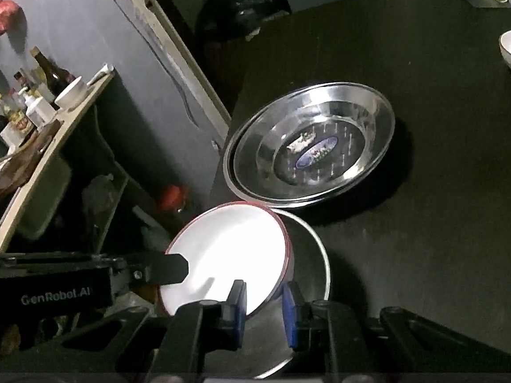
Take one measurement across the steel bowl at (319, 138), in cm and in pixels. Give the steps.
Physical size ≈ 16.7 cm
Edges: (225, 179), (393, 111)
Apparent size = √((393 - 225)² + (179 - 111)²) = 181 px
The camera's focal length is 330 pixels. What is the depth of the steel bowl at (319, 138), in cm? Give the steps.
Depth = focal length × physical size / apparent size = 330 × 16.7 / 181 = 30.4 cm
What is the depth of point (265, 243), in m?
0.181
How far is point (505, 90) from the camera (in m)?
0.266
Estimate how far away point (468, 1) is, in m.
0.394
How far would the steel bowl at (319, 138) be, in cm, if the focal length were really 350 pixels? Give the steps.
Depth = focal length × physical size / apparent size = 350 × 16.7 / 181 = 32.3 cm
